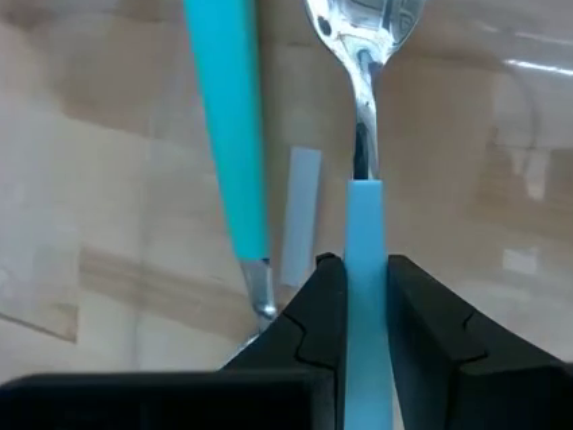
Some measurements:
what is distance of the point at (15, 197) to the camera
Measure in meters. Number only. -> 0.171
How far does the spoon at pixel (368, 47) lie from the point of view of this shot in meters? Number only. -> 0.102
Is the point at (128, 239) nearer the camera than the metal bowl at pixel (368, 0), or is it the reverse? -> metal bowl at pixel (368, 0)
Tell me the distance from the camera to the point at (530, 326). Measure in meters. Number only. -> 0.124
